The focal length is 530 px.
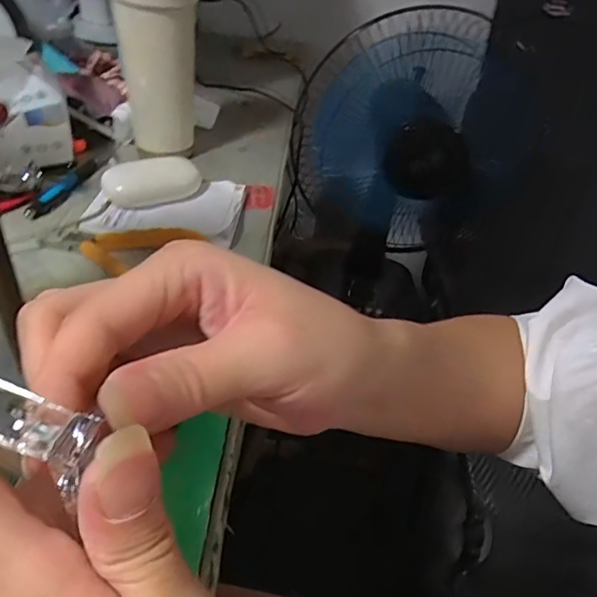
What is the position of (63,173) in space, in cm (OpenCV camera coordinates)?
(-25.3, -13.5, 57.1)

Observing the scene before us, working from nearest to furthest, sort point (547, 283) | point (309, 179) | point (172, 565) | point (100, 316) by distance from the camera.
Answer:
point (172, 565) → point (100, 316) → point (309, 179) → point (547, 283)

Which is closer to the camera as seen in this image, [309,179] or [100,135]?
[100,135]

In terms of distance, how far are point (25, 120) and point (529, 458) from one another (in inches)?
20.70

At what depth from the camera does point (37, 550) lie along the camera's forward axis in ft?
0.39

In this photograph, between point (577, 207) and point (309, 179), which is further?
point (577, 207)

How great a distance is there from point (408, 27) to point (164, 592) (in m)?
0.66

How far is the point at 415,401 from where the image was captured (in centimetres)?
24.8

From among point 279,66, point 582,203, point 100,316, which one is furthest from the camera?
point 582,203

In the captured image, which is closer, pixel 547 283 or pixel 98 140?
pixel 98 140

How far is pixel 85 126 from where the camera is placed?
0.63 metres

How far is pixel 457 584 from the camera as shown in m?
0.75

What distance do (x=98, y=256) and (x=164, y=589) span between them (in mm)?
377

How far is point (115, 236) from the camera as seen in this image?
0.47 meters

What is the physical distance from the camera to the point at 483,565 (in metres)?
0.73

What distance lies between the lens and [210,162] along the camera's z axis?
63.6 centimetres

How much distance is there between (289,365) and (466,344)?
0.17m

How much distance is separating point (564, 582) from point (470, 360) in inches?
23.81

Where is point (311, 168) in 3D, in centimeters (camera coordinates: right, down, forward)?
(1.7, -17.7, 72.2)

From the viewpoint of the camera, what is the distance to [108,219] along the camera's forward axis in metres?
0.50

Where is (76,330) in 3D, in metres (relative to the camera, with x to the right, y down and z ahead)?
(-0.061, 0.009, 0.146)

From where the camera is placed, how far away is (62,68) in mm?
650

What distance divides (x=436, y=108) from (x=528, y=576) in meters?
0.65
